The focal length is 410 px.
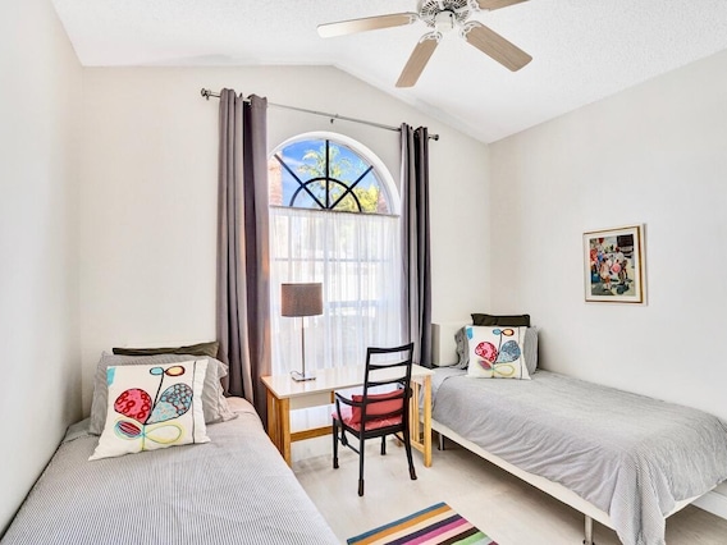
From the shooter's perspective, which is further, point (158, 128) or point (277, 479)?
point (158, 128)

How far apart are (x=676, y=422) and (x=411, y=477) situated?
1.60m

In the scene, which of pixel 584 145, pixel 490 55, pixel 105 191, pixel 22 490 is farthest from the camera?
pixel 584 145

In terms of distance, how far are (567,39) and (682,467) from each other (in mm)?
2491

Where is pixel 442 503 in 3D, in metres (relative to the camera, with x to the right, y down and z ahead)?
(0.48, 1.40, 2.49)

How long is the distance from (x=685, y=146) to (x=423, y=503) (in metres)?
2.77

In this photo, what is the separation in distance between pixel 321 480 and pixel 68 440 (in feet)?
4.88

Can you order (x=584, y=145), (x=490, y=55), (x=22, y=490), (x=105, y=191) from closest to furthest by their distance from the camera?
(x=22, y=490) < (x=490, y=55) < (x=105, y=191) < (x=584, y=145)

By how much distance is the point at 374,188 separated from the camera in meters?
3.70

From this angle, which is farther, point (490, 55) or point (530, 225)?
point (530, 225)

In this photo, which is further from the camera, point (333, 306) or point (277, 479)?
point (333, 306)

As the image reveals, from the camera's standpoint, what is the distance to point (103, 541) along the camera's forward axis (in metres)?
1.34

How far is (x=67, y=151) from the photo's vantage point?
2.34 m

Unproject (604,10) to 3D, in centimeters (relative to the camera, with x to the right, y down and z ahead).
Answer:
(133, -145, 224)

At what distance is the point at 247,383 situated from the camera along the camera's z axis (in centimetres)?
289

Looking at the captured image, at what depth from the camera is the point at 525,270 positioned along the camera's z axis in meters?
3.70

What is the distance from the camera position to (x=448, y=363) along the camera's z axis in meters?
3.66

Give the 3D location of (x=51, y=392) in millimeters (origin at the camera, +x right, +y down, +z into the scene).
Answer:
(-1539, 592, 2102)

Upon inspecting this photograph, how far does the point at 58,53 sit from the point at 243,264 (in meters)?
1.50

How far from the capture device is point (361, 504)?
8.20ft

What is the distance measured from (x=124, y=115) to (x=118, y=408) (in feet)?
6.09

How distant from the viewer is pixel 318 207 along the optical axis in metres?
3.38

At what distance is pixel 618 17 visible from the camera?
89.0 inches
